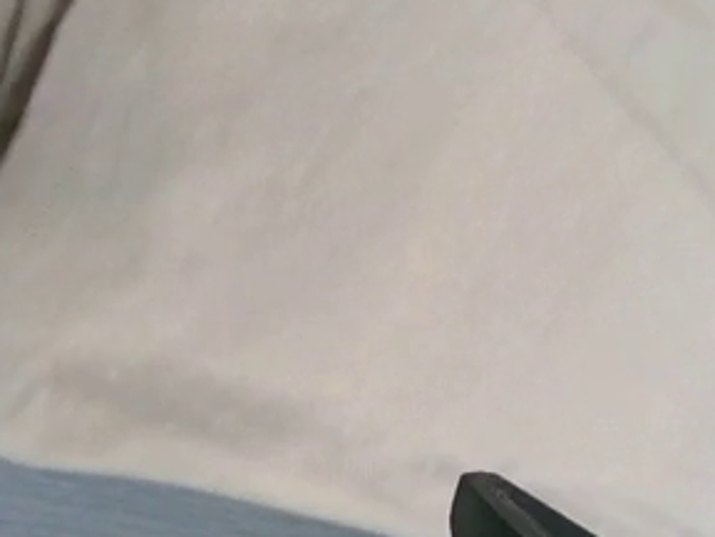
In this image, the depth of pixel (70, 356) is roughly 22.5 centimetres.
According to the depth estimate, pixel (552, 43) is 28.6 centimetres from the camera.
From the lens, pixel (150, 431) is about 24.7 centimetres away.
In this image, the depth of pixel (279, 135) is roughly 24.1 centimetres.
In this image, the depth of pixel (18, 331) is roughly 21.5 centimetres.
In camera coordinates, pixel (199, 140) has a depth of 22.8 centimetres.
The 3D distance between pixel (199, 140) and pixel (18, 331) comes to 6.1 centimetres.
